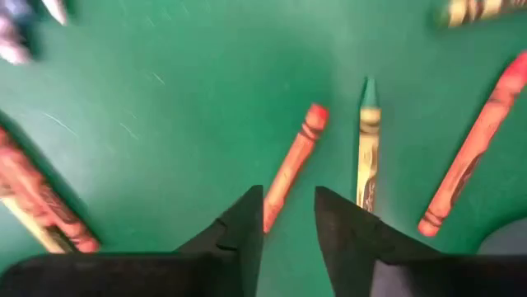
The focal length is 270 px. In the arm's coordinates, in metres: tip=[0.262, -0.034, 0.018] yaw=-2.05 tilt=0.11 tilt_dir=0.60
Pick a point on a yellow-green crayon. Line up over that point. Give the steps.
Yellow-green crayon: pixel (368, 143)
Going straight down, the gripper lands at: (291, 179)
Error right in the image ≈ 0.033 m
Error up in the image ≈ 0.018 m
Image right, in the arm's axes = (cos(yaw), sin(yaw)) = (cos(-2.05), sin(-2.05)) = (-0.461, -0.887)
Image up, in the arm's axes = (-sin(yaw), cos(yaw)) = (0.887, -0.461)
Move = error right × image right + error up × image up = 0.033 × (-0.461, -0.887) + 0.018 × (0.887, -0.461) = (0.001, -0.038) m
Goal = tip + move = (0.262, -0.034) + (0.001, -0.038) = (0.263, -0.072) m
Length of the move = √(0.001² + (-0.038)²) = 0.038 m
Lined up to begin with (within 0.02 m)? 0.038 ≥ 0.02, so no
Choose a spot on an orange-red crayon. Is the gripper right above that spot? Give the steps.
Orange-red crayon: pixel (298, 153)
Going straight down, the gripper lands at: (291, 179)
Error right in the image ≈ 0.003 m
Error up in the image ≈ 0.014 m
Image right, in the arm's axes = (cos(yaw), sin(yaw)) = (cos(-2.05), sin(-2.05)) = (-0.461, -0.887)
Image up, in the arm's axes = (-sin(yaw), cos(yaw)) = (0.887, -0.461)
Move = error right × image right + error up × image up = 0.003 × (-0.461, -0.887) + 0.014 × (0.887, -0.461) = (0.011, -0.009) m
Goal = tip + move = (0.262, -0.034) + (0.011, -0.009) = (0.273, -0.043) m
Length of the move = √(0.011² + (-0.009)²) = 0.014 m
Lined up (within 0.02 m)? 0.014 < 0.02, so yes
